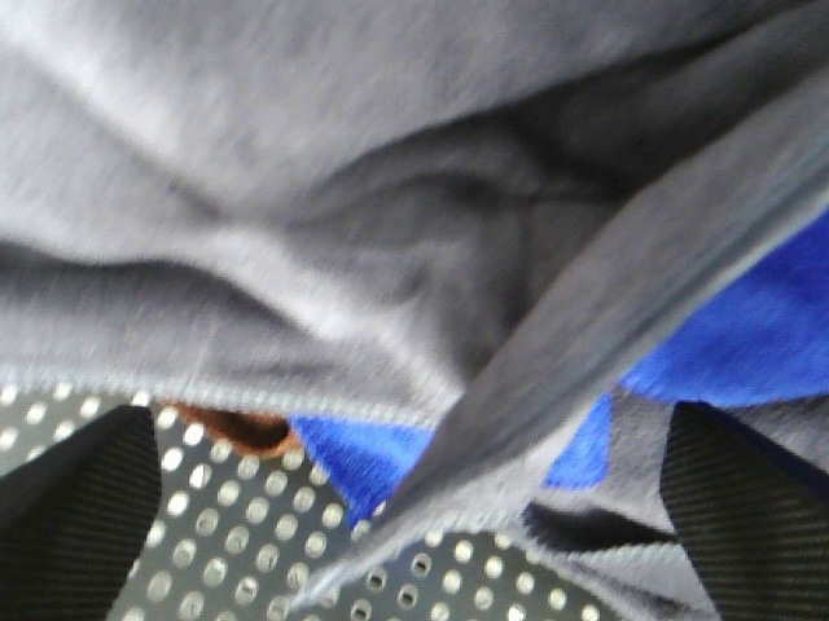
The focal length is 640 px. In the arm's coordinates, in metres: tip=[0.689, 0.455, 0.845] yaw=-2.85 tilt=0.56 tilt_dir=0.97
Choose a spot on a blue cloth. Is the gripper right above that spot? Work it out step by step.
Blue cloth: pixel (751, 337)
Spot straight below the gripper: (411, 450)
Error right in the picture ~ 0.052 m
Error up in the picture ~ 0.014 m
Picture right, in the arm's axes = (cos(yaw), sin(yaw)) = (cos(-2.85), sin(-2.85)) = (-0.958, -0.287)
Picture up, in the arm's axes = (-sin(yaw), cos(yaw)) = (0.287, -0.958)
Move = error right * picture right + error up * picture up = 0.052 * (-0.958, -0.287) + 0.014 * (0.287, -0.958) = (-0.046, -0.028) m
Goal = tip + move = (0.689, 0.455) + (-0.046, -0.028) = (0.643, 0.427) m
Distance to move = sqrt((-0.046)**2 + (-0.028)**2) = 0.054 m
Lined up (within 0.02 m)? 0.054 >= 0.02, so no
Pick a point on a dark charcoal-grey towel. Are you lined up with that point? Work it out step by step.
Dark charcoal-grey towel: pixel (325, 220)
Spot straight below the gripper: (411, 450)
Error right in the picture ~ -0.026 m
Error up in the picture ~ 0.034 m
Picture right, in the arm's axes = (cos(yaw), sin(yaw)) = (cos(-2.85), sin(-2.85)) = (-0.958, -0.287)
Picture up, in the arm's axes = (-sin(yaw), cos(yaw)) = (0.287, -0.958)
Move = error right * picture right + error up * picture up = -0.026 * (-0.958, -0.287) + 0.034 * (0.287, -0.958) = (0.035, -0.025) m
Goal = tip + move = (0.689, 0.455) + (0.035, -0.025) = (0.724, 0.430) m
Distance to move = sqrt(0.035**2 + (-0.025)**2) = 0.043 m
Lined up (within 0.02 m)? 0.043 >= 0.02, so no
